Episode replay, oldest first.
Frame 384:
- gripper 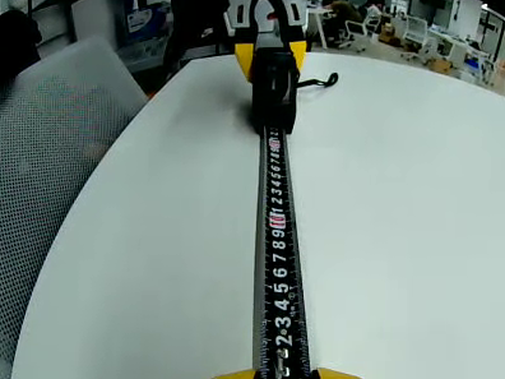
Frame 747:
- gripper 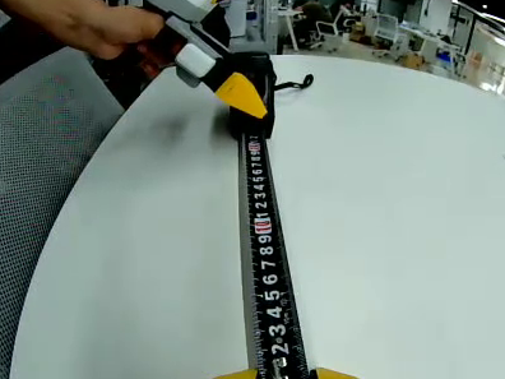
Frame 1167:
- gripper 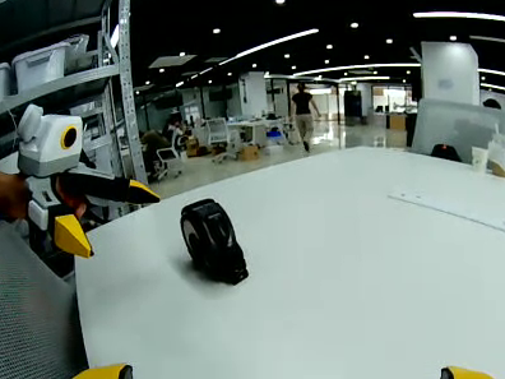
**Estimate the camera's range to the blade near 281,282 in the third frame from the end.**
approximately 5.6 inches

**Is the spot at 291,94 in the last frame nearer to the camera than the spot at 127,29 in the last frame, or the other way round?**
the spot at 127,29 in the last frame

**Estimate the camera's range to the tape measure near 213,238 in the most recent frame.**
approximately 11.7 inches

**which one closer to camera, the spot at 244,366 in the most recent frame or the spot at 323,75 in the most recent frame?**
the spot at 244,366 in the most recent frame

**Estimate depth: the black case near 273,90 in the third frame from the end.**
approximately 10.0 inches

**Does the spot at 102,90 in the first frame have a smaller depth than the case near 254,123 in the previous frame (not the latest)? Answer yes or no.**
no

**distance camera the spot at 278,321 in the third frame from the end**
approximately 4.9 inches

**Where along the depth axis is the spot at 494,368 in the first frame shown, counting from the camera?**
approximately 3.4 inches

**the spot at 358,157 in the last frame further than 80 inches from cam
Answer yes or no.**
no

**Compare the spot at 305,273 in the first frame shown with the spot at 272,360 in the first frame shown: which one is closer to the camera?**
the spot at 272,360 in the first frame shown

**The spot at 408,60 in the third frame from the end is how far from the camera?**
approximately 129.5 inches

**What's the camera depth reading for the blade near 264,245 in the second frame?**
approximately 6.2 inches

